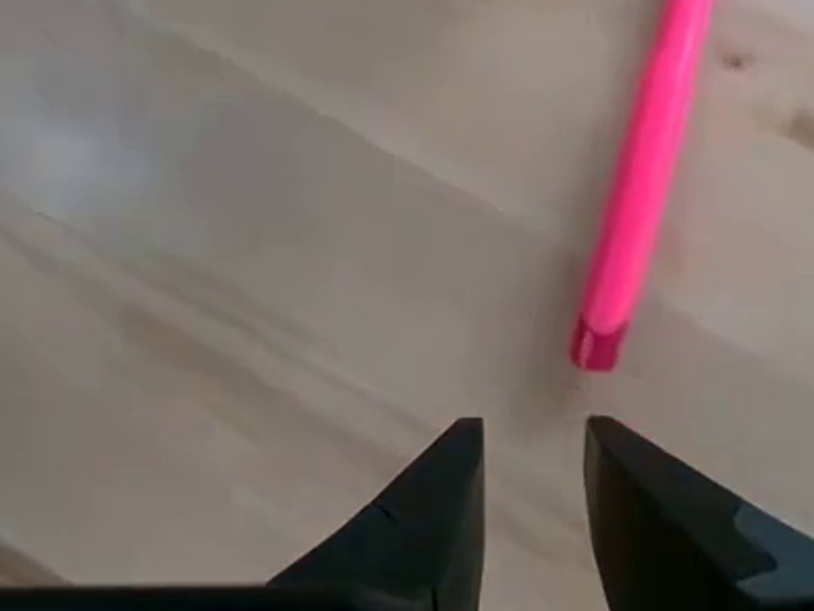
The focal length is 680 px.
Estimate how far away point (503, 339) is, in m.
0.157
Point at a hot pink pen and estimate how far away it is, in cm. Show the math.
Position in the image: (642, 183)
Endpoints: (619, 152), (673, 167)
Size in the image = sqrt((673 - 619)^2 + (167 - 152)^2) = 56 px
Actual size: about 1.2 cm
Depth = focal length * actual size / size in the image = 680 * 1.2 / 56 = 14.6 cm
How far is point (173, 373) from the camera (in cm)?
16.9
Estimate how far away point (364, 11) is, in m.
0.162
